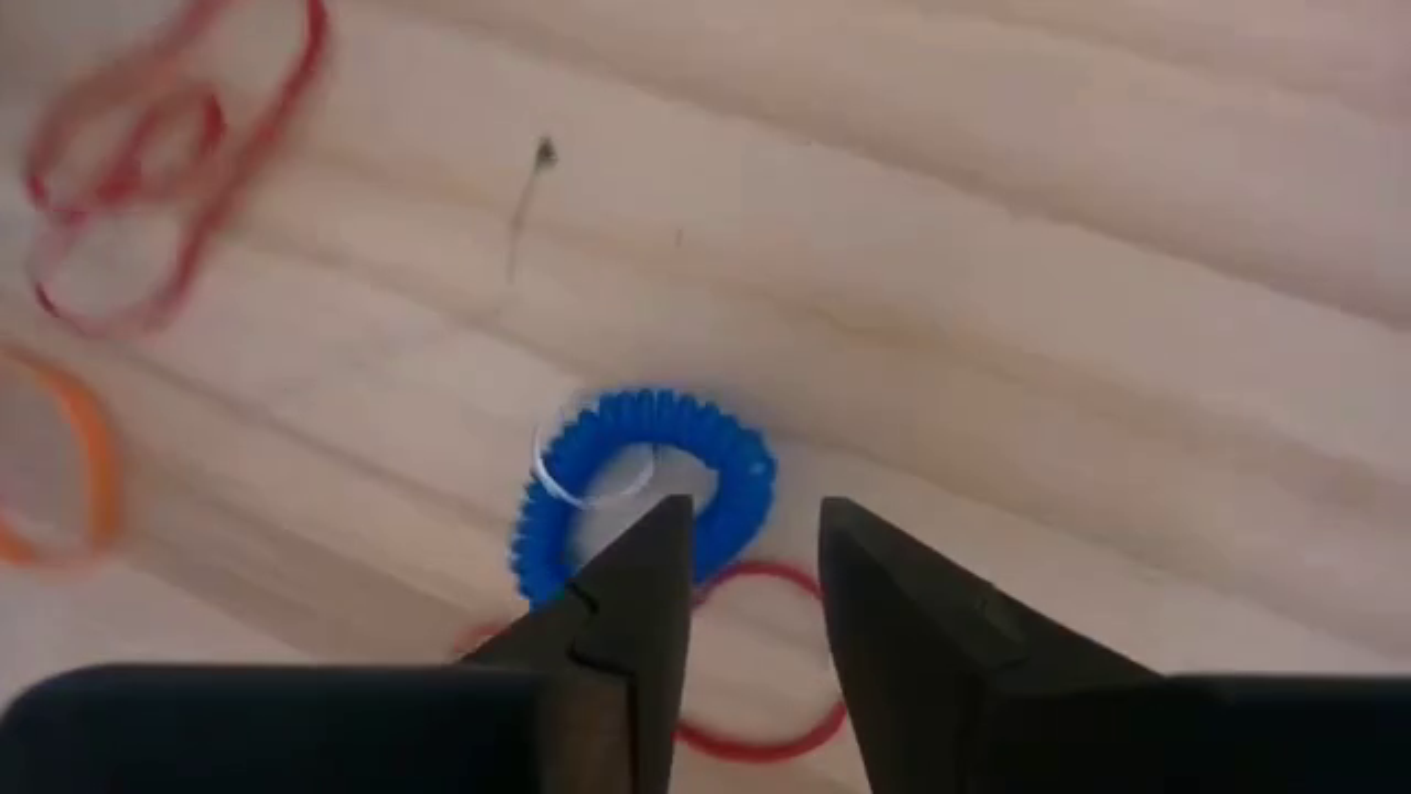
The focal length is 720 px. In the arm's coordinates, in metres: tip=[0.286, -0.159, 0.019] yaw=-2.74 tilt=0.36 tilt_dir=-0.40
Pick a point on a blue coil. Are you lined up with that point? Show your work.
Blue coil: pixel (658, 417)
Where the gripper would land: (793, 482)
Gap right in the image: about -0.024 m
Gap up in the image: about 0.013 m
Image right, in the arm's axes = (cos(yaw), sin(yaw)) = (cos(-2.74), sin(-2.74)) = (-0.920, -0.391)
Image up, in the arm's axes = (-sin(yaw), cos(yaw)) = (0.391, -0.920)
Move = gap right * image right + gap up * image up = -0.024 * (-0.920, -0.391) + 0.013 * (0.391, -0.920) = (0.027, -0.003) m
Target = tip + move = (0.286, -0.159) + (0.027, -0.003) = (0.313, -0.162) m
Length of the move = sqrt(0.027^2 + (-0.003)^2) = 0.027 m
Lined up (within 0.02 m)? 0.027 >= 0.02, so no
